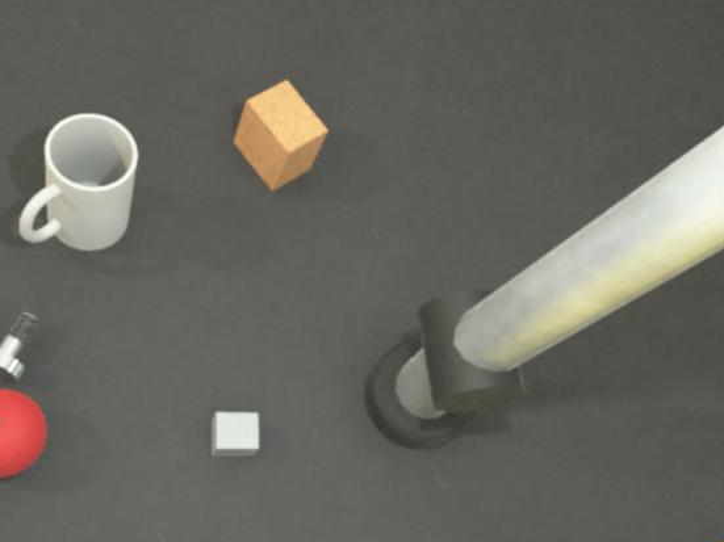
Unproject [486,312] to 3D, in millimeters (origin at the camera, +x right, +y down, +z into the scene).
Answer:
(92, 31, 676)

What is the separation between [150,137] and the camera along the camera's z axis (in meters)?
0.901

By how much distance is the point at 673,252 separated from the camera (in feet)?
1.716

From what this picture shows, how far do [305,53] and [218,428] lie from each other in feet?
1.403

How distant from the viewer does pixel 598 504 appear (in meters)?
0.882

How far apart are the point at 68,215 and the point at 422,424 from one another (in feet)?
1.159

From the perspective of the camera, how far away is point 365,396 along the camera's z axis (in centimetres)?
85.0

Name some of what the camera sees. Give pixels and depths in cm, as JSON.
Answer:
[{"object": "mug", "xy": [90, 164], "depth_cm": 83.2}, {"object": "box", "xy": [279, 134], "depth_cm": 85.4}, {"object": "block", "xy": [234, 433], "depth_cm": 78.1}, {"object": "bolt", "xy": [8, 351], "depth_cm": 75.7}]

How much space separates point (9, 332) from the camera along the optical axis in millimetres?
769

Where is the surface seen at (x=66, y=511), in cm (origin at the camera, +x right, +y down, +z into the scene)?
(-23.7, 19.3, 74.6)

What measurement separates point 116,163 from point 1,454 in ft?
0.875

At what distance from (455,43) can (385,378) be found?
1.414 ft

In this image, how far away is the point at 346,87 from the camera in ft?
3.253

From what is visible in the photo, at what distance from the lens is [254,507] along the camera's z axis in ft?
2.588

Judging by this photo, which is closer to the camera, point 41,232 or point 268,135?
point 41,232

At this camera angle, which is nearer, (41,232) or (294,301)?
(41,232)

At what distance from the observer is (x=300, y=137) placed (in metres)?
0.859
